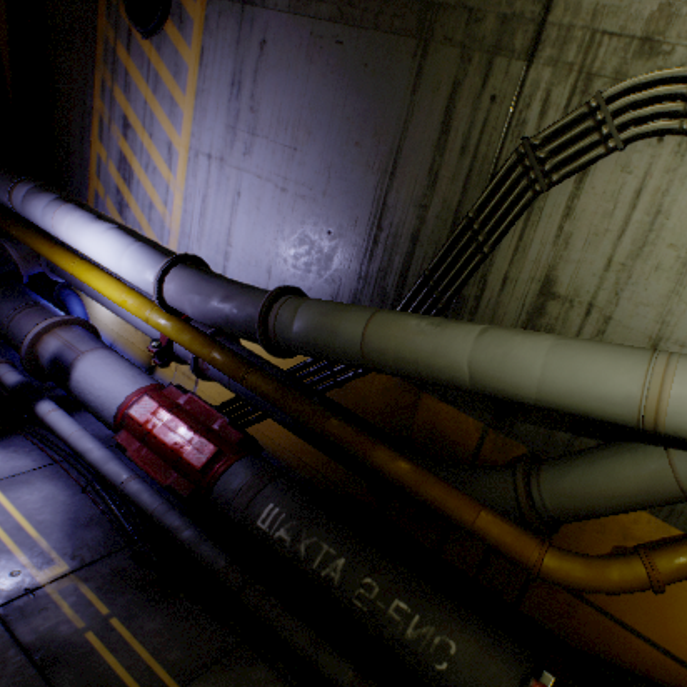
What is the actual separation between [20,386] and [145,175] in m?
3.00

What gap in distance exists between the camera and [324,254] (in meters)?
5.71

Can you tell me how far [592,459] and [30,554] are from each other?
4.77 m

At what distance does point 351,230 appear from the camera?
545 cm

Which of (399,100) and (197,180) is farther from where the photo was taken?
(197,180)

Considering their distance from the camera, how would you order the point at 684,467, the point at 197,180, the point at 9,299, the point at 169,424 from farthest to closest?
the point at 9,299 → the point at 197,180 → the point at 169,424 → the point at 684,467

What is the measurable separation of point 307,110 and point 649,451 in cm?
448

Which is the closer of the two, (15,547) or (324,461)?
(15,547)

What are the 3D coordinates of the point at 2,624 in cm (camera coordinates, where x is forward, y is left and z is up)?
(430, 253, -214)

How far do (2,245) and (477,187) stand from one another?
647 centimetres

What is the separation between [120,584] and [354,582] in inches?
80.0

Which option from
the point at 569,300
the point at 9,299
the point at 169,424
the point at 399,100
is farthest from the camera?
the point at 9,299

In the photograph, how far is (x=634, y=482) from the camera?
3.31 m

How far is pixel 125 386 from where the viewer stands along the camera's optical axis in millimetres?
6424

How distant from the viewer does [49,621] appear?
14.4ft

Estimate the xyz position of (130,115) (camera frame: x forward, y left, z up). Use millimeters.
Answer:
(7424, 2656, 2897)

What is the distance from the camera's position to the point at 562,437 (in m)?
4.32

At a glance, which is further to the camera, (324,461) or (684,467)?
(324,461)

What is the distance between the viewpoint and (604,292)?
3962 millimetres

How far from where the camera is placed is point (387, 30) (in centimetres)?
488

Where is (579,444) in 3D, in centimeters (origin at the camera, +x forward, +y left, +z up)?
(424, -200, -85)

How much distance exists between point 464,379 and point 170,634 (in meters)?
3.19

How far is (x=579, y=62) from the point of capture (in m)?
3.88
